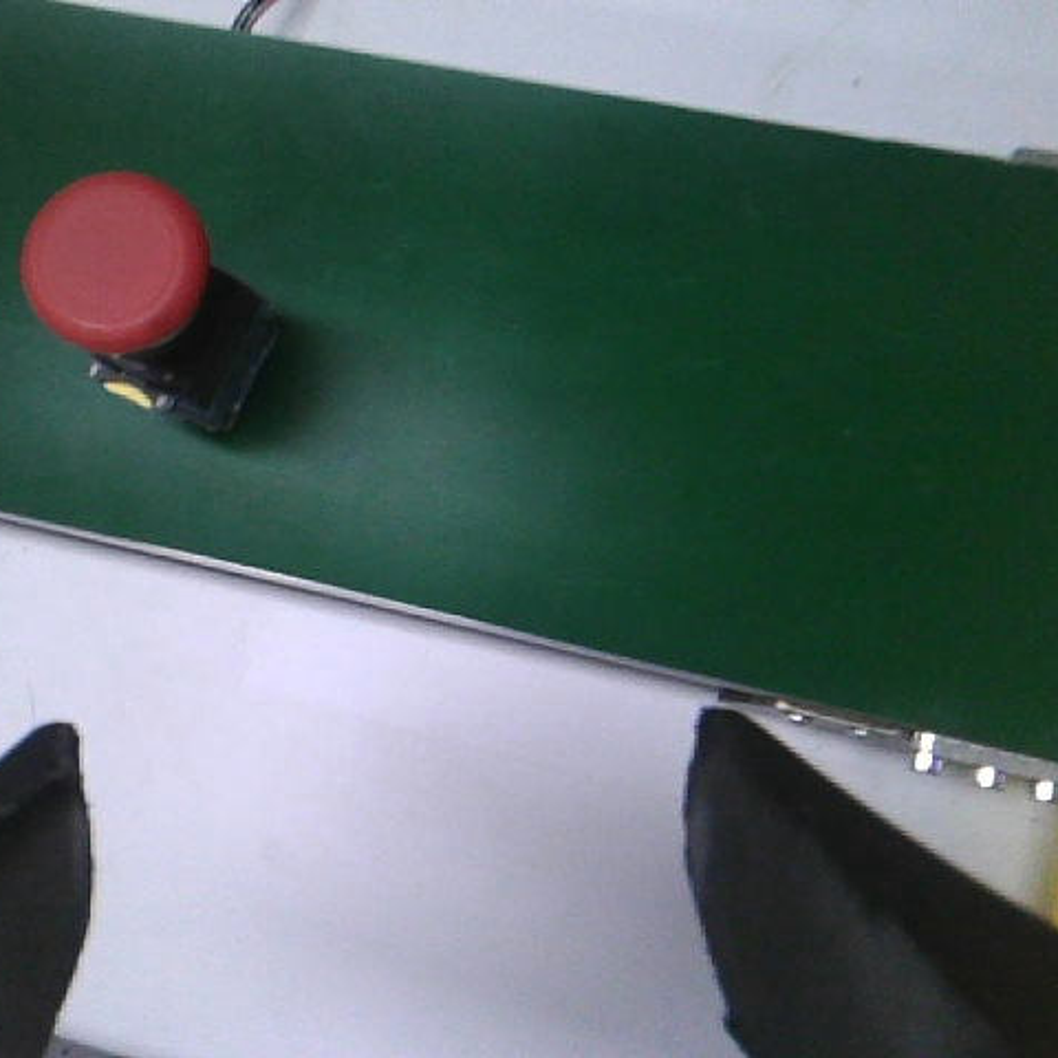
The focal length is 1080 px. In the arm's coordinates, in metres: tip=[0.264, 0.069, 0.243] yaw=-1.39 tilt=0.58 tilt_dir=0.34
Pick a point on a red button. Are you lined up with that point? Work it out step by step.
Red button: at (139, 285)
Spot straight below the gripper: (486, 760)
Offset right in the image ≈ -0.057 m
Offset up in the image ≈ 0.093 m
Image right, in the arm's axes = (cos(yaw), sin(yaw)) = (cos(-1.39), sin(-1.39)) = (0.180, -0.984)
Image up, in the arm's axes = (-sin(yaw), cos(yaw)) = (0.984, 0.180)
Move = offset right · image right + offset up · image up = -0.057 · (0.180, -0.984) + 0.093 · (0.984, 0.180) = (0.081, 0.073) m
Goal = tip + move = (0.264, 0.069) + (0.081, 0.073) = (0.345, 0.142) m
Length of the move = √(0.081² + 0.073²) = 0.109 m
Lined up (within 0.02 m)? 0.109 ≥ 0.02, so no
